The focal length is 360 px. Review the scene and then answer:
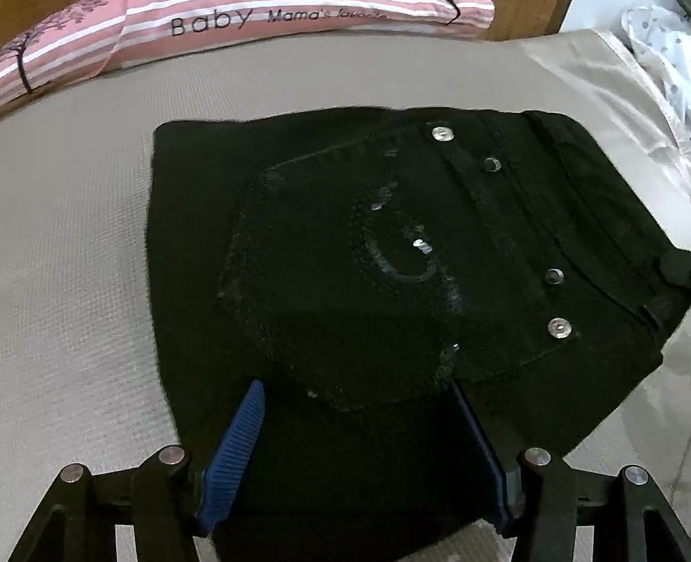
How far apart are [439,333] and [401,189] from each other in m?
0.07

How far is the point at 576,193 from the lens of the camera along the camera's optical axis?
0.17m

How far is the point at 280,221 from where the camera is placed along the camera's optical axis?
147mm

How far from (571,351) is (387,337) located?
0.08 metres

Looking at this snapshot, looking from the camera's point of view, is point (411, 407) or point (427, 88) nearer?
point (411, 407)

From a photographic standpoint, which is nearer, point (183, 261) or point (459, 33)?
point (183, 261)

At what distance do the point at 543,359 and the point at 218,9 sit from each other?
1.442ft

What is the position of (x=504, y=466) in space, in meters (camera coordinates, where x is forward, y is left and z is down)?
(0.068, -0.035, 0.041)

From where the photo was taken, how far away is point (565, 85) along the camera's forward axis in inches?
17.81

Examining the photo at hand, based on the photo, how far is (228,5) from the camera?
30.6 cm

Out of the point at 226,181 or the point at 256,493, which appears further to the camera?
the point at 226,181

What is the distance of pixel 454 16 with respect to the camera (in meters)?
0.42

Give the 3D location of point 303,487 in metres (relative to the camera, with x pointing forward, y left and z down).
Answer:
(0.112, 0.015, 0.072)

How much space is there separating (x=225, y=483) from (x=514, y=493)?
0.07 m

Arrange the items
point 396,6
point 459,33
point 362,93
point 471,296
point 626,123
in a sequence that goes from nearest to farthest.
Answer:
point 471,296 < point 362,93 < point 396,6 < point 459,33 < point 626,123

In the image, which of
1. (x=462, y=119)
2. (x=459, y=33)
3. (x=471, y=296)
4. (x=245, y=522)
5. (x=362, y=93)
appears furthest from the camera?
(x=459, y=33)

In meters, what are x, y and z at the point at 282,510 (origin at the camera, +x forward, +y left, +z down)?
(0.108, 0.023, 0.080)

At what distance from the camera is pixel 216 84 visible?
0.29m

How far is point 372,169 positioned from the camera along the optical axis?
0.16m

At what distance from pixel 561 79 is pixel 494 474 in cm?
65.0

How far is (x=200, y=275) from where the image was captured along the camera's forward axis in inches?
5.60

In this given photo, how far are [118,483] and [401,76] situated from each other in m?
0.40

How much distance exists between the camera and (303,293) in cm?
13.6
